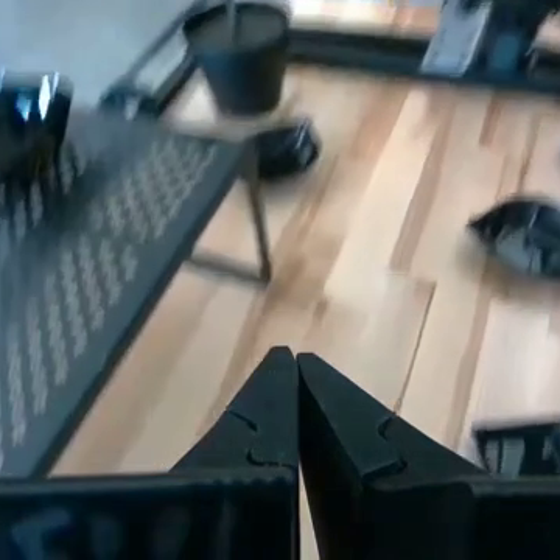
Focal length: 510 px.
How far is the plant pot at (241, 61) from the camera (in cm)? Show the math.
True span ≈ 9.9 cm
Edge pixels: (195, 59), (287, 59)
Span in the image = 287 − 195 = 92 px
Depth = focal length × true span / span in the image = 510 × 9.9 / 92 = 54.9 cm
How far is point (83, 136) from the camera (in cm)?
35.0
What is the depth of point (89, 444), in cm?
37.8
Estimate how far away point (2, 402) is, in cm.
23.6
